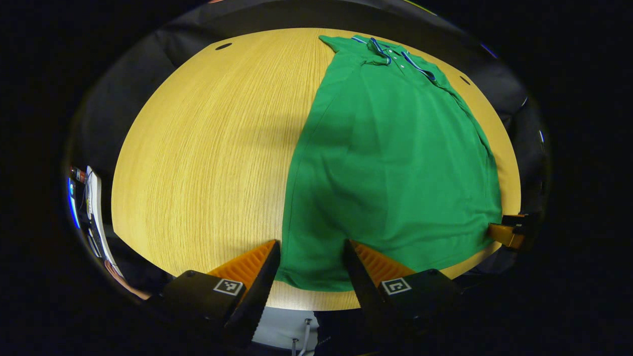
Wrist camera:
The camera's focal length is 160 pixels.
Question: How far into the scene is pixel x=393, y=269, counting from the camera?
Answer: about 7.9 cm

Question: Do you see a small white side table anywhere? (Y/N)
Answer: N

Question: Can the camera see the shirt right now? (Y/N)
Answer: Y

